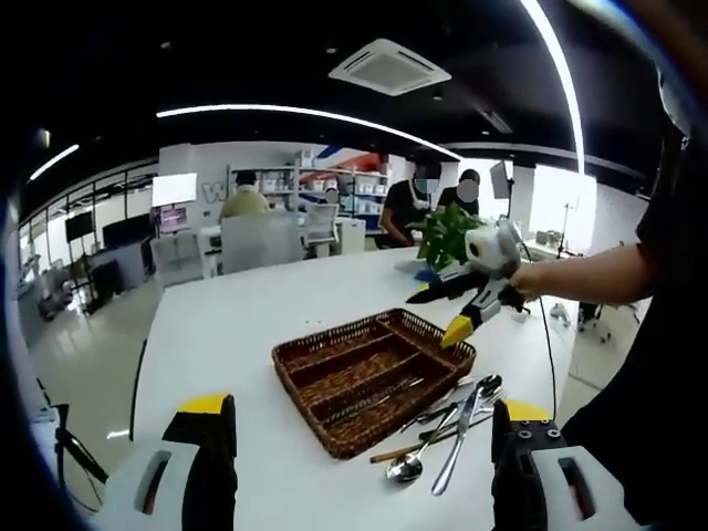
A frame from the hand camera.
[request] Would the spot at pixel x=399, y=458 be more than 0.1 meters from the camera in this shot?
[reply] yes
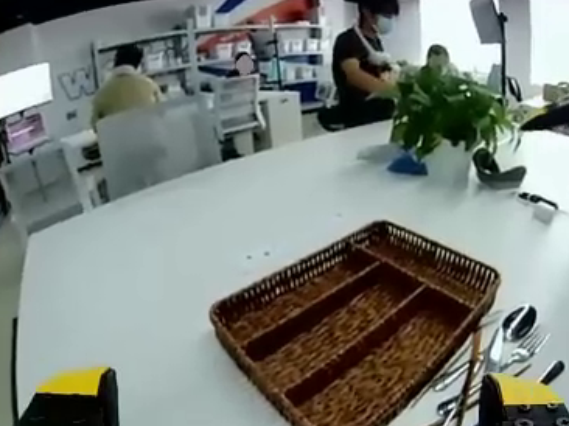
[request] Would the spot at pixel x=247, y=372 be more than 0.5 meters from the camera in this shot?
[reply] no
